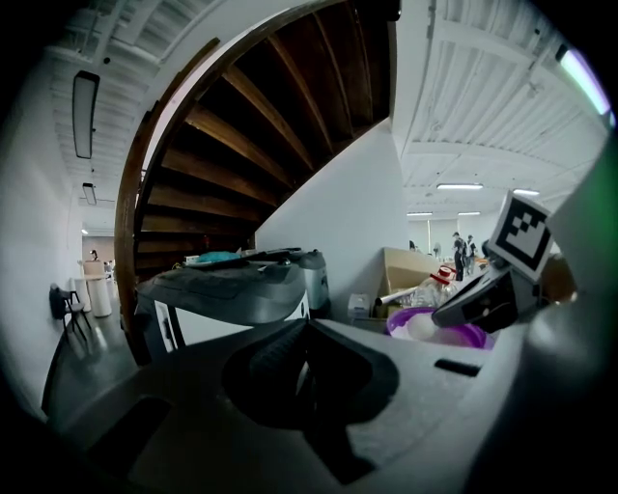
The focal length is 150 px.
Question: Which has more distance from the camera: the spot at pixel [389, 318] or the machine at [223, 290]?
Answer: The machine at [223, 290] is farther.

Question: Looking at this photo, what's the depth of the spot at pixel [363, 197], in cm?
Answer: About 133.0 centimeters from the camera.

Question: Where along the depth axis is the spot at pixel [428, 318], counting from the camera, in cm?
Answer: Maybe 16.8 centimeters.

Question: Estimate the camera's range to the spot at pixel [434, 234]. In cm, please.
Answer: About 473.7 centimeters.

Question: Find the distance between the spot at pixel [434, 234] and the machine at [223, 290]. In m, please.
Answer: Close to 6.960 meters.

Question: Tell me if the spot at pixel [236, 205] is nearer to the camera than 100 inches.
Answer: Yes.

